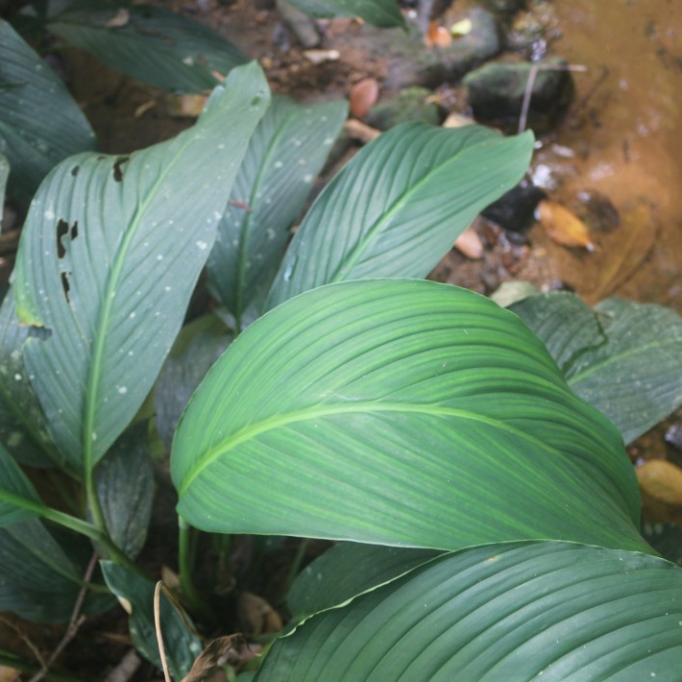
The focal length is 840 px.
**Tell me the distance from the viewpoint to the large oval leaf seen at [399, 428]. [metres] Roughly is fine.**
~0.38 m.

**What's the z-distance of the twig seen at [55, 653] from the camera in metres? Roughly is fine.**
~0.60 m.

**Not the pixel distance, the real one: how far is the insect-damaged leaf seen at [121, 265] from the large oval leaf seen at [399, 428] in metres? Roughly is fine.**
~0.23 m.

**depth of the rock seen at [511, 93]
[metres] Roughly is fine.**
~0.88 m.

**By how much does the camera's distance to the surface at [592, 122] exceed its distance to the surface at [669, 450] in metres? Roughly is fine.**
~0.14 m.

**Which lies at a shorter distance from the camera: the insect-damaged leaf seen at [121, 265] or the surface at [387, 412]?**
The surface at [387, 412].

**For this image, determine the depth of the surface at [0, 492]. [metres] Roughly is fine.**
~0.51 m.

